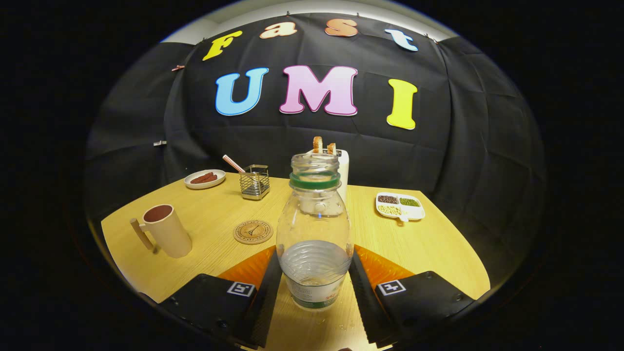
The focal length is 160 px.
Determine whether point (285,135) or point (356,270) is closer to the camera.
Point (356,270)
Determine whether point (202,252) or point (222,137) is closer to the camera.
Point (202,252)
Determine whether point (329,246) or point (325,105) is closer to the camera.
Point (329,246)
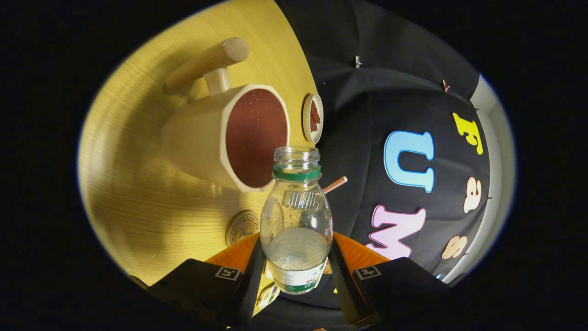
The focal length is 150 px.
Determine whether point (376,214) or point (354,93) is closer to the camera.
Point (376,214)
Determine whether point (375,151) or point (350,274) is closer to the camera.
Point (350,274)
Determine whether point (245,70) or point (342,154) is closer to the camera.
Point (245,70)
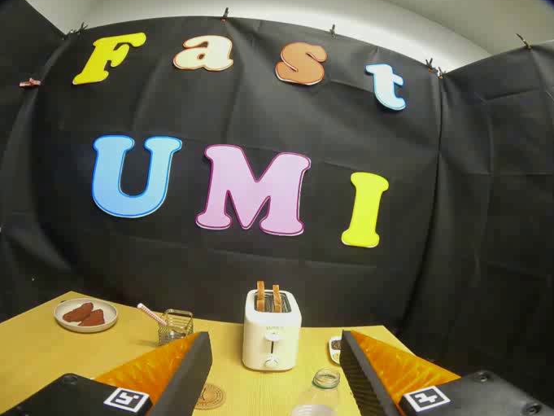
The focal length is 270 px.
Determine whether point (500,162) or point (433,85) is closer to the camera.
Point (500,162)
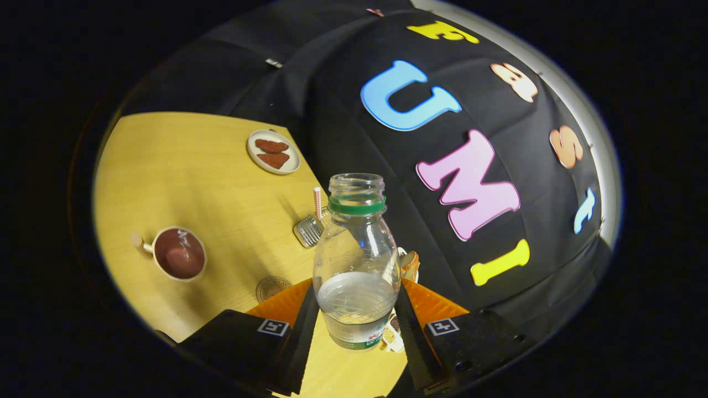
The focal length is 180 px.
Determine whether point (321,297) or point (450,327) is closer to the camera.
Point (450,327)
